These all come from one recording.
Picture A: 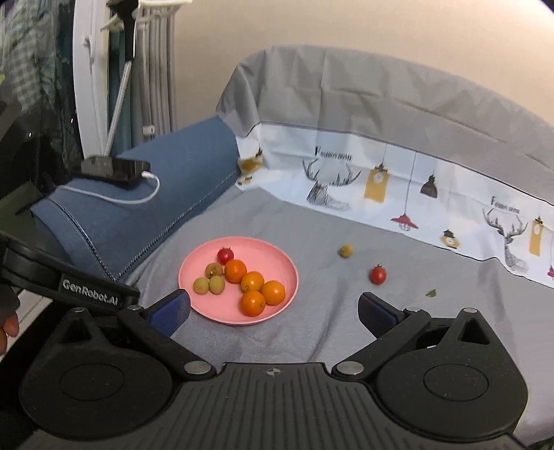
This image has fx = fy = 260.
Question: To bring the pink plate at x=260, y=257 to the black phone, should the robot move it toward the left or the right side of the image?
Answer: Left

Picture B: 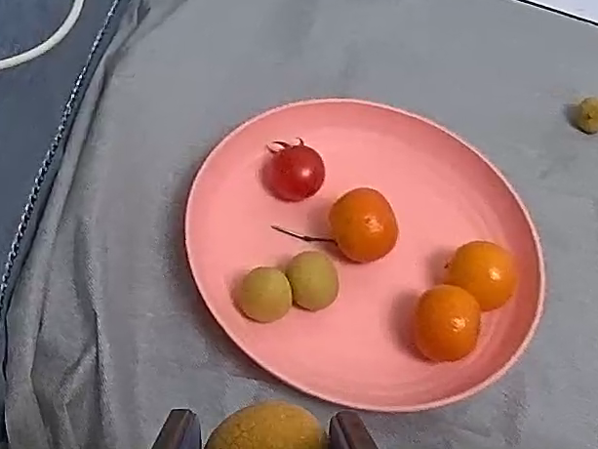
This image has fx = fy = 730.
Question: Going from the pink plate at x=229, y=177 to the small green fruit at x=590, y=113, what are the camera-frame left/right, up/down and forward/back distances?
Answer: 10 inches right / 2 inches up / 3 inches forward

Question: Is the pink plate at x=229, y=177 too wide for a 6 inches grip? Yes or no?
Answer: Yes

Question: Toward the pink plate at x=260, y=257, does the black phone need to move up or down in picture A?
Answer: Down

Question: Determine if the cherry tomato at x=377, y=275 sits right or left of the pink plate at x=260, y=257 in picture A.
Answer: Right

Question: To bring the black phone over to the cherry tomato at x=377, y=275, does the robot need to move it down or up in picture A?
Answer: Down

